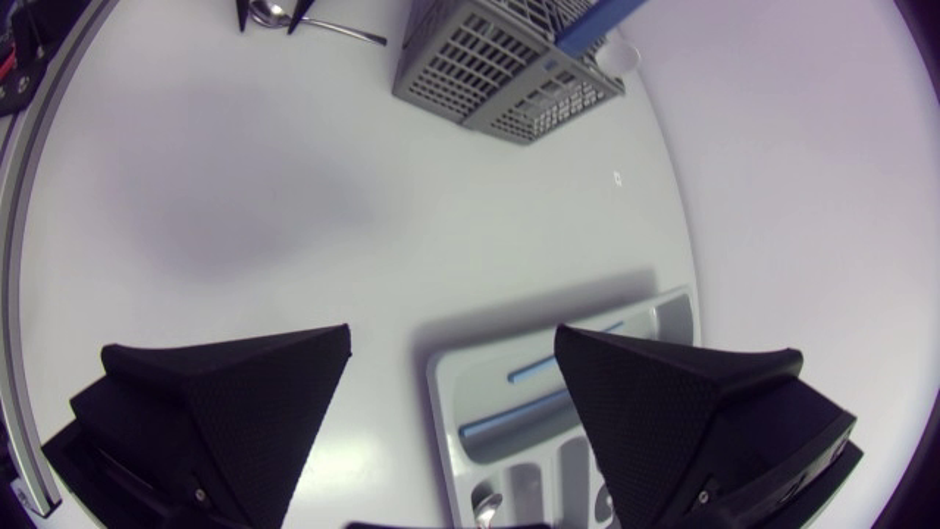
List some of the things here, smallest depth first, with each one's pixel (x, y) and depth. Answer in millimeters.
1. blue plastic utensil: [605, 15], 146 mm
2. metal spoon: [266, 13], 191 mm
3. metal spoon: [486, 509], 196 mm
4. gray plastic cutlery basket: [491, 66], 205 mm

